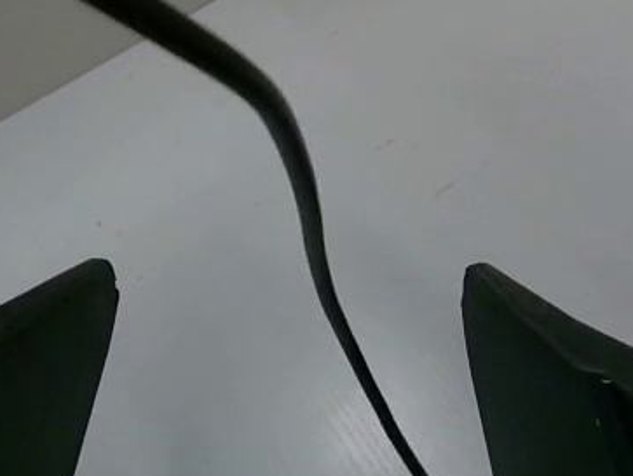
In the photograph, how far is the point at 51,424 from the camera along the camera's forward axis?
11.7 centimetres

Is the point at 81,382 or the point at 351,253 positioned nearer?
the point at 81,382

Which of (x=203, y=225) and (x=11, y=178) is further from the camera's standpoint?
(x=11, y=178)

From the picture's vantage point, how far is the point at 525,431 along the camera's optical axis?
0.109 meters

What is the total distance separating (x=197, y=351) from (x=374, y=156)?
0.601 ft

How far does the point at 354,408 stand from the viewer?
0.380m

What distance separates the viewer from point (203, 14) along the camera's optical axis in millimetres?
680

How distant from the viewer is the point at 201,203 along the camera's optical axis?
513 mm

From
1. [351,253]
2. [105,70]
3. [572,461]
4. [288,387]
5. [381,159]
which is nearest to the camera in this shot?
[572,461]

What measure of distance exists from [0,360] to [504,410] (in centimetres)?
8.1

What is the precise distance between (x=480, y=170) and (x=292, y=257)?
13.8 centimetres

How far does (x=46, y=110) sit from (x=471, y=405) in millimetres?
495

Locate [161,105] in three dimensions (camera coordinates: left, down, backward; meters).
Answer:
(0.138, -0.118, -0.603)

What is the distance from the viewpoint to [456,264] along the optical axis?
16.42 inches

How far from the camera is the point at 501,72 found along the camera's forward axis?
0.506 meters

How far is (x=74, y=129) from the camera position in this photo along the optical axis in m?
0.620

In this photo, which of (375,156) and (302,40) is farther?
(302,40)

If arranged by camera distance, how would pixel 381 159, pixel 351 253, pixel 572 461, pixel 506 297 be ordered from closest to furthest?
pixel 572 461 < pixel 506 297 < pixel 351 253 < pixel 381 159

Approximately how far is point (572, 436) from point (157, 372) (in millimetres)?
371

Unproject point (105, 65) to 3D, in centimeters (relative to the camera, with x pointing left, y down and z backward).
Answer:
(21.2, -17.3, -67.3)

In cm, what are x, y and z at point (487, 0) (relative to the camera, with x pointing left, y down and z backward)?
(-14.4, -20.0, -56.4)

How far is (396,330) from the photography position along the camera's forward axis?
0.402m

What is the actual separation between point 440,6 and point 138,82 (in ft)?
0.936
